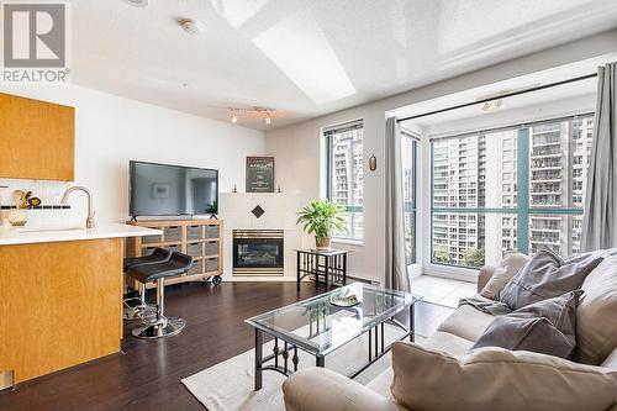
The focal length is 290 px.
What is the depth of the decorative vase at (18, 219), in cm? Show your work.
Endpoints: (6, 217), (27, 217)
Actual size ~ 20.2 cm
Size in pixels = 27 - 6 = 21 px
Depth = focal length * actual size / size in pixels = 290 * 20.2 / 21 = 279.0 cm
